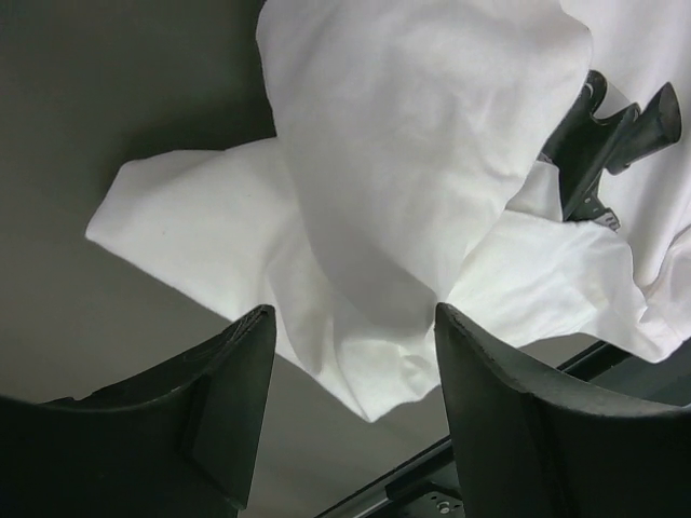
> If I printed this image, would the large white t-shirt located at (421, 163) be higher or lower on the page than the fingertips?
Higher.
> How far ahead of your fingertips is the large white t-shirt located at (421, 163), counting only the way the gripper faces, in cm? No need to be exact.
3 cm.
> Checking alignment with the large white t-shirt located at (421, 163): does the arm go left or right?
Right.
